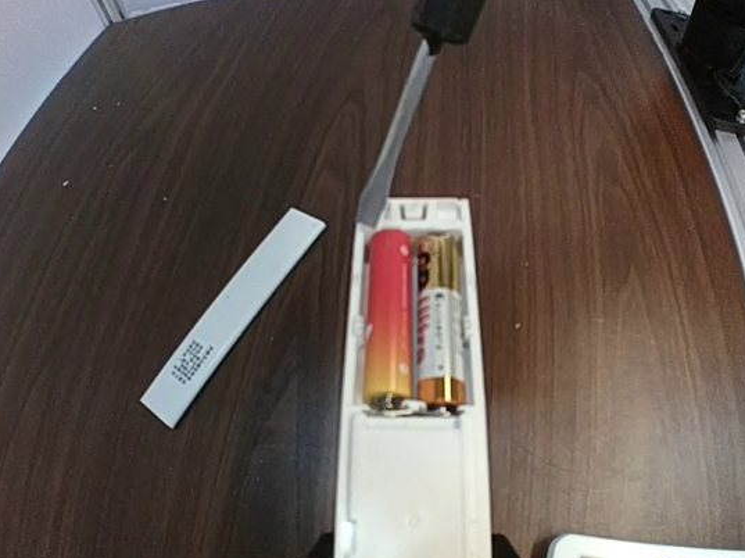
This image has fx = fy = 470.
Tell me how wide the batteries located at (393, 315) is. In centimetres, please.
1.0 centimetres
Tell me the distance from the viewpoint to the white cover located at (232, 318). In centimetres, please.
25.4 centimetres
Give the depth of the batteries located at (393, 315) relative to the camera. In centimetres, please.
10.2 centimetres
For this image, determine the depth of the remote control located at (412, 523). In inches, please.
3.1 inches
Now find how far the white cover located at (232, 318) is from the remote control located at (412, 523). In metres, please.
0.205 metres
